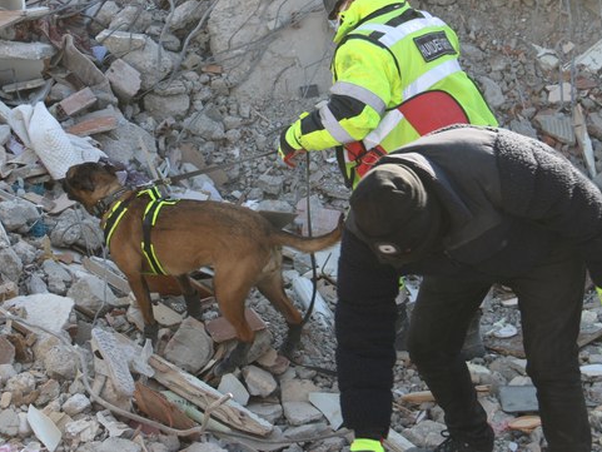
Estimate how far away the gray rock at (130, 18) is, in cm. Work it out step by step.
Endpoints: (112, 17), (151, 21)
Actual span ~ 36.5 cm
Span in pixels = sqrt((151 - 112)**2 + (21 - 17)**2) = 39 px
Focal length ~ 960 px
Depth = focal length * actual span / span in pixels = 960 * 36.5 / 39 = 898.5 cm
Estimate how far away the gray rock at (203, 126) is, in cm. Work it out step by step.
Endpoints: (186, 126), (224, 126)
Actual span ~ 34.4 cm
Span in pixels = 224 - 186 = 38 px
Depth = focal length * actual span / span in pixels = 960 * 34.4 / 38 = 869.1 cm
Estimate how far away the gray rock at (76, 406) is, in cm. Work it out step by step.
Endpoints: (64, 412), (87, 396)
Actual span ~ 14.2 cm
Span in pixels = sqrt((87 - 64)**2 + (412 - 396)**2) = 28 px
Depth = focal length * actual span / span in pixels = 960 * 14.2 / 28 = 486.9 cm
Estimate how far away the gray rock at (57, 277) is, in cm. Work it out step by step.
Endpoints: (58, 261), (58, 294)
Actual span ~ 22.0 cm
Span in pixels = 294 - 261 = 33 px
Depth = focal length * actual span / span in pixels = 960 * 22.0 / 33 = 640.0 cm
